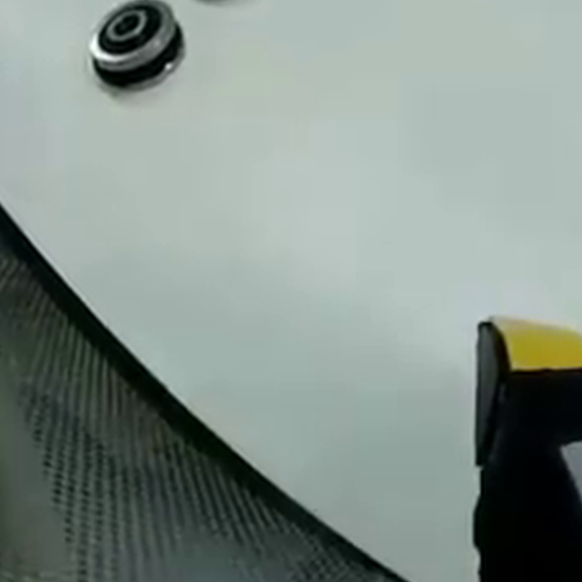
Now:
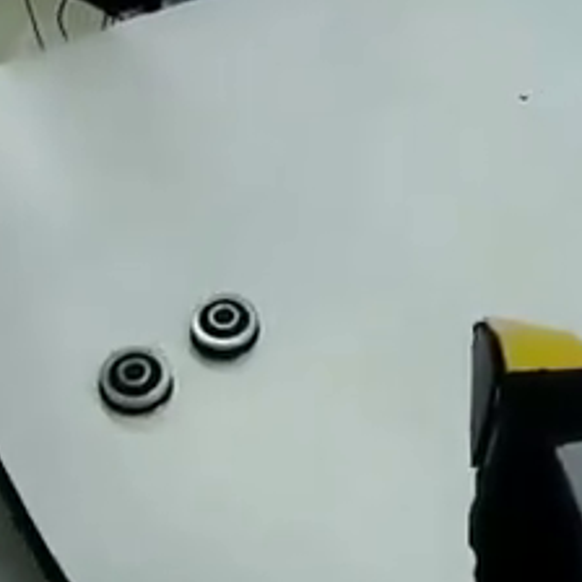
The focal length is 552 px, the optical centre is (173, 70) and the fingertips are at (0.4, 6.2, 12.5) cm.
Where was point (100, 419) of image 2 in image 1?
[95, 99]
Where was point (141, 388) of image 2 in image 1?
[137, 40]
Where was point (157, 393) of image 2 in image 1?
[156, 45]
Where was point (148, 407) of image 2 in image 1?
[149, 67]
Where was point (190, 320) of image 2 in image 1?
out of view
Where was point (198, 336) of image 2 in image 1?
out of view
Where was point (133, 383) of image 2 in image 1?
[127, 36]
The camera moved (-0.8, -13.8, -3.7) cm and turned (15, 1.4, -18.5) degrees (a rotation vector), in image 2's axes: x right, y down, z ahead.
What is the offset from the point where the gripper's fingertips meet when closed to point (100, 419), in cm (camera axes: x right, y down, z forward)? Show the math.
Same point in image 1: (95, 99)
Lens distortion: too large to triangulate
Depth by eye ≈ 27.8 cm
Right of the camera ≈ -4.3 cm
Down from the camera ≈ 20.7 cm
Offset = (right, down, depth) − fingertips = (-4.3, 20.7, 27.8) − (0.4, 6.2, 12.5) = (-4.7, 14.5, 15.3) cm
Between the fingers? no
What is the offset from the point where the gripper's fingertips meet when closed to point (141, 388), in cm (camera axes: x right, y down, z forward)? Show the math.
Same point in image 1: (137, 40)
Lens distortion: too large to triangulate
Depth by eye ≈ 27.8 cm
Right of the camera ≈ -1.8 cm
Down from the camera ≈ 18.2 cm
Offset = (right, down, depth) − fingertips = (-1.8, 18.2, 27.8) − (0.4, 6.2, 12.5) = (-2.2, 12.0, 15.3) cm
Between the fingers? no
